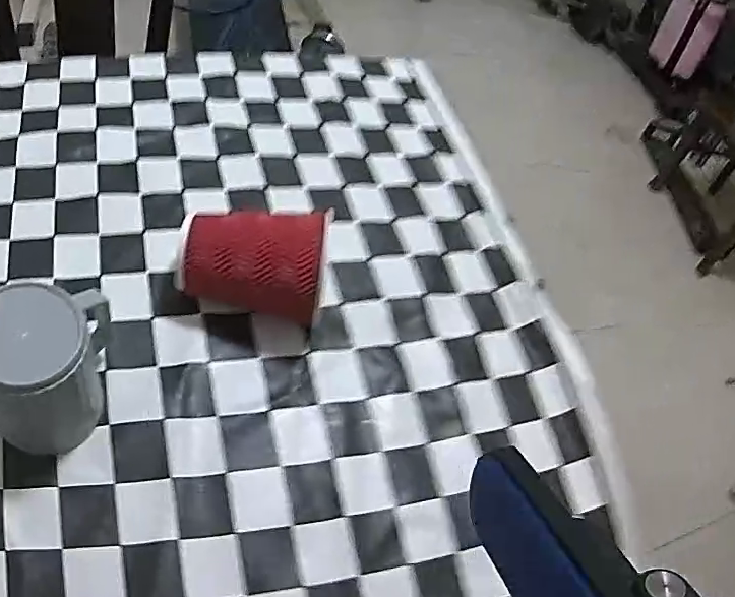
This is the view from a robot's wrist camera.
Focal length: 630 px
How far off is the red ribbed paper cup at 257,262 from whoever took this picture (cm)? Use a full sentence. The red ribbed paper cup at 257,262 sits 43.9 cm from the camera.
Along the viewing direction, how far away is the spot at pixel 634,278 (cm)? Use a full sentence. The picture puts the spot at pixel 634,278 at a depth of 177.8 cm.
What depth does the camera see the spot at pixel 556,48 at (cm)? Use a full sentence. From the lens, the spot at pixel 556,48 is about 253.4 cm away.
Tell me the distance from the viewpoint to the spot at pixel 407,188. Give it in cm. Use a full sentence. The depth of the spot at pixel 407,188 is 62.1 cm.
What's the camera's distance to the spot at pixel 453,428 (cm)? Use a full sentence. Looking through the camera, the spot at pixel 453,428 is about 48.7 cm away.
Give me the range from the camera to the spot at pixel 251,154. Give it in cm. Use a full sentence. The depth at the spot at pixel 251,154 is 58.8 cm.
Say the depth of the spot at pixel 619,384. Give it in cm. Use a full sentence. In camera coordinates, the spot at pixel 619,384 has a depth of 152.2 cm.
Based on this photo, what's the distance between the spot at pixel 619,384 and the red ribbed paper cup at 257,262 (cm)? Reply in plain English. Straight-line distance, the spot at pixel 619,384 to the red ribbed paper cup at 257,262: 133.4 cm.
